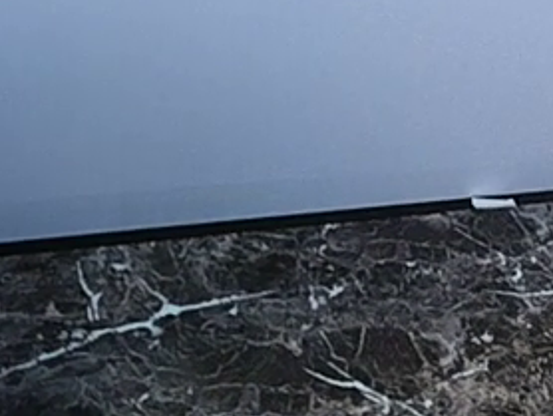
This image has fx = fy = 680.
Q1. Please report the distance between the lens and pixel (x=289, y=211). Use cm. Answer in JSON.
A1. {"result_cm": 74.2}

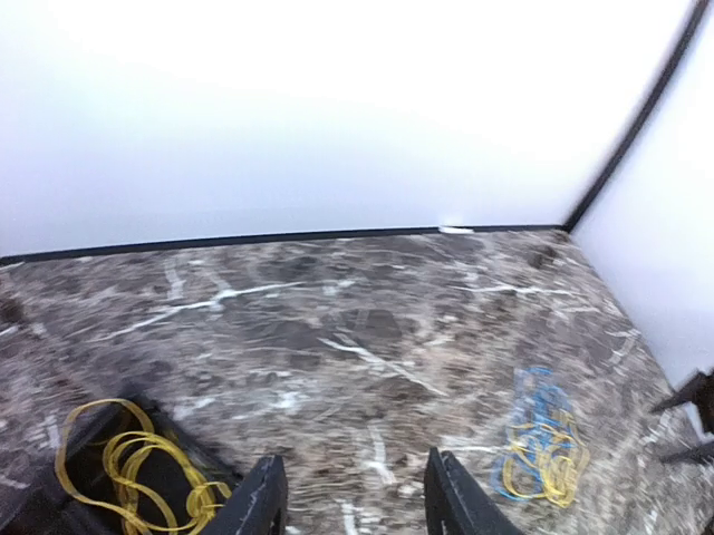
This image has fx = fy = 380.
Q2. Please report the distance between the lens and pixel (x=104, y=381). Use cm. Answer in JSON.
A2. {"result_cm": 34.9}

